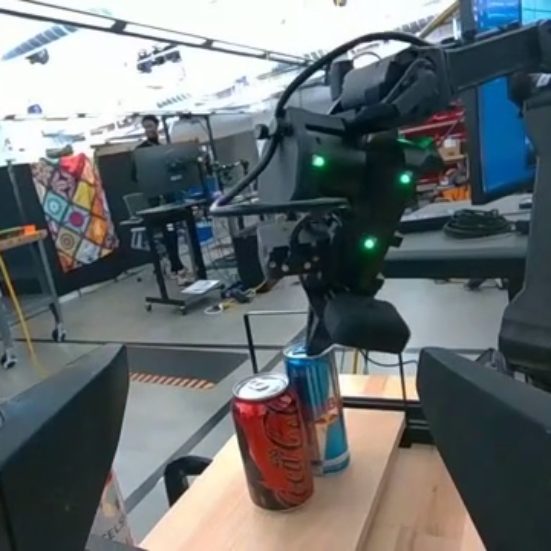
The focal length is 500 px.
From the camera's view, is the claim 'the red can at 271,427 is not right of the white can at 110,527' mistaken? Format: JSON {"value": "yes"}
If you walked around to the far side and faced the camera, would the red can at 271,427 be on your left or right relative to the white can at 110,527? Format: JSON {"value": "left"}
If you swept your eyes down from the top edge of the picture, which of the red can at 271,427 or the white can at 110,527 would you come to first? Format: JSON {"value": "the red can"}
